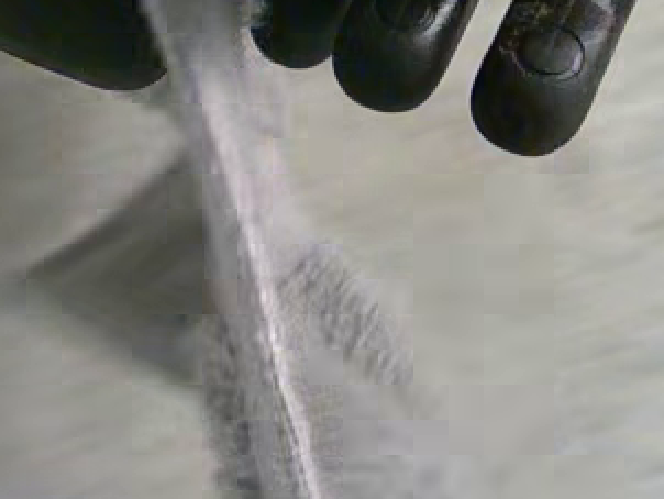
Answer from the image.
the spot at (339, 148) range from camera (inches):
22.1
point-to-point distance the spot at (339, 148)–the spot at (161, 412) (inches):
7.9
the spot at (89, 231) observed depth (inches):
21.6
